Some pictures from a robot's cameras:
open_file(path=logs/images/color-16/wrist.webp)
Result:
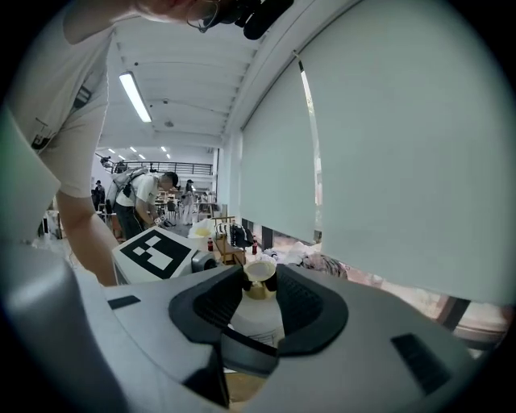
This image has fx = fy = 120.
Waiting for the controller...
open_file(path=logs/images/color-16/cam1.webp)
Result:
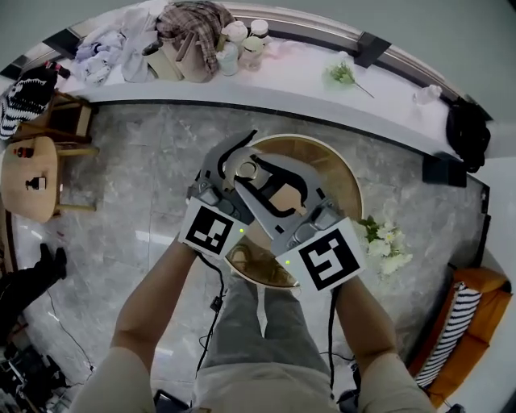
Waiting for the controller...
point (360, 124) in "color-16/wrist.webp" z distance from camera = 18in
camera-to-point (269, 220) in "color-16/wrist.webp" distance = 54in
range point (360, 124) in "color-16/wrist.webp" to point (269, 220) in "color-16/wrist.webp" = 46in
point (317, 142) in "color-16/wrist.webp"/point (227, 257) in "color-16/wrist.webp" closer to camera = point (317, 142) in "color-16/wrist.webp"
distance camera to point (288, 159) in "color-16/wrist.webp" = 41in
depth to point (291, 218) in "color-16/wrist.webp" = 40in
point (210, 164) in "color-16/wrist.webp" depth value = 221in
